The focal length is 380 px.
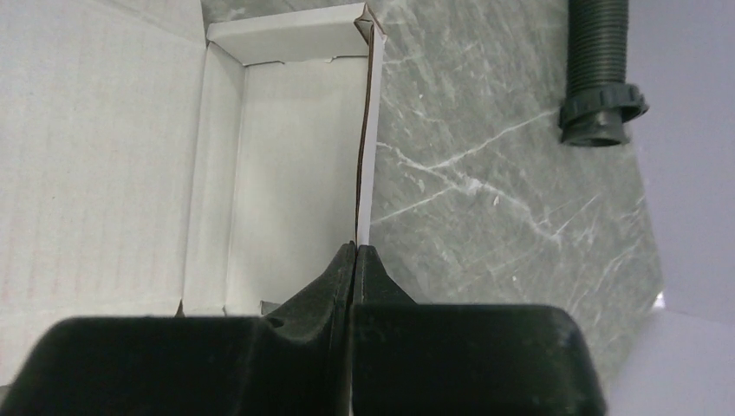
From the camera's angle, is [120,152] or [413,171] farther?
[413,171]

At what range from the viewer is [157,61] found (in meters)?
0.164

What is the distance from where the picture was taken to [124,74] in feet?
0.517

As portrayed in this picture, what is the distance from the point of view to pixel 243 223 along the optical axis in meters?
0.187

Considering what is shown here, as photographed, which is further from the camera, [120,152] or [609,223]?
[609,223]

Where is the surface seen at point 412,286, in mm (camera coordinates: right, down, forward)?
(27, 57, 270)

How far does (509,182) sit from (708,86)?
0.828 feet

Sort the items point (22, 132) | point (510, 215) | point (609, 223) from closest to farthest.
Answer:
point (22, 132)
point (510, 215)
point (609, 223)

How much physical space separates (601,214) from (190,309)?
0.431m

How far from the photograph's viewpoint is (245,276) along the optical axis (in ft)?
0.612

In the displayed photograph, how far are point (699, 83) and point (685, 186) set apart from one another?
5.25 inches

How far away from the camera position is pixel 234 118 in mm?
187

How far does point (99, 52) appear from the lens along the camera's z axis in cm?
15.3

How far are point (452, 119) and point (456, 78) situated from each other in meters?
0.031

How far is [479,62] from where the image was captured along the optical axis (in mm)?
296

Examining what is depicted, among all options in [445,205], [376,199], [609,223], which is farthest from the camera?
[609,223]

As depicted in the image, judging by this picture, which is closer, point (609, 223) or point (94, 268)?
point (94, 268)

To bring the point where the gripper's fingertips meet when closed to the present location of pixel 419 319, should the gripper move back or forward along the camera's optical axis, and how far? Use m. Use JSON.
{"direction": "back", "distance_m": 0.116}

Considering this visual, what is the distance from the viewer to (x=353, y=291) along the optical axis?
98mm

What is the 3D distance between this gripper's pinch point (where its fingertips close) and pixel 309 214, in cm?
3.3

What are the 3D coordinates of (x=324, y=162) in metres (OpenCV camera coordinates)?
(-0.022, -0.019, 0.165)

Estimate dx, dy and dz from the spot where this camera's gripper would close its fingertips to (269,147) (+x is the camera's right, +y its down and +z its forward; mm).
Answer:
(-45, -47, 32)

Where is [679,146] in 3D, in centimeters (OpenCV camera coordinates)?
(35.5, -7.0, 43.3)

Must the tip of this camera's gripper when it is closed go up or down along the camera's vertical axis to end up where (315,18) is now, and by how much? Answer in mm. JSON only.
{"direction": "up", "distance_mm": 94}

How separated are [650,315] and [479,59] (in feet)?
1.569

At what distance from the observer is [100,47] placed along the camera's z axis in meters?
0.153

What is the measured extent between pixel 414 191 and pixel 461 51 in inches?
4.51
